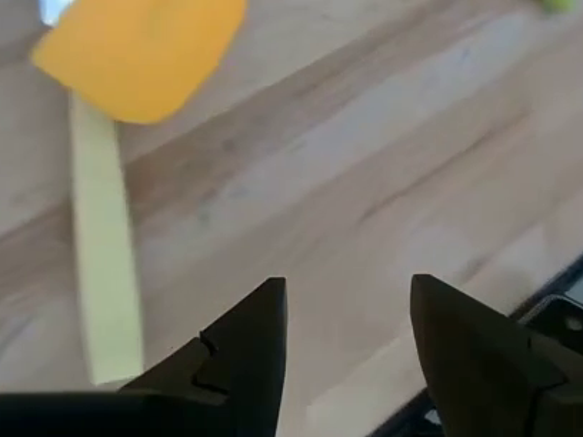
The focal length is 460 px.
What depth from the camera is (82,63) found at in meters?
0.117

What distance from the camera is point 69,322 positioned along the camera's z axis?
16.1 cm

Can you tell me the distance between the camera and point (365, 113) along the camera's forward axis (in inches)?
7.36

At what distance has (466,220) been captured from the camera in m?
0.228

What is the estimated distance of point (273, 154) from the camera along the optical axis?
0.175m

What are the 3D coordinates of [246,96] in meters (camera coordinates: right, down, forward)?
(-0.016, -0.044, 0.165)

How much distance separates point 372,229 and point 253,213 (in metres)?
0.057

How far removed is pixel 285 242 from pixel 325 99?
0.059 metres

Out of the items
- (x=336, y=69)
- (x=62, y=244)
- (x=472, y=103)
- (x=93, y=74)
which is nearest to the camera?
(x=93, y=74)

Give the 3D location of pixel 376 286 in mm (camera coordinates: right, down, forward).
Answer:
(39, 31, 214)

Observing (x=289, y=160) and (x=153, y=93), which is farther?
(x=289, y=160)

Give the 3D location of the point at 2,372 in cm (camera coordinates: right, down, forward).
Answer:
(-9.7, 5.1, 15.6)

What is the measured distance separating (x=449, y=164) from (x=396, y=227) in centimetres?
3.9

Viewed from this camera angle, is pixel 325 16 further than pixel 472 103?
No

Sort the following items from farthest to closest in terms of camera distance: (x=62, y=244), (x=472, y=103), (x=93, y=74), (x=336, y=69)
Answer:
(x=472, y=103) > (x=336, y=69) > (x=62, y=244) > (x=93, y=74)

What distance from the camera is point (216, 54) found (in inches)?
5.23

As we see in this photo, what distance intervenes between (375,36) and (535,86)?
0.098 m

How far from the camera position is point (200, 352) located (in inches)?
2.74

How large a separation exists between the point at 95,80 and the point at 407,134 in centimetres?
12.9

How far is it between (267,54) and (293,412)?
0.156 m

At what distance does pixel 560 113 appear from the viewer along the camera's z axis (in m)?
0.236

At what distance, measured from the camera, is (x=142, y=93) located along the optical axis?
0.411 ft

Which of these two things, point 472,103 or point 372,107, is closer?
point 372,107
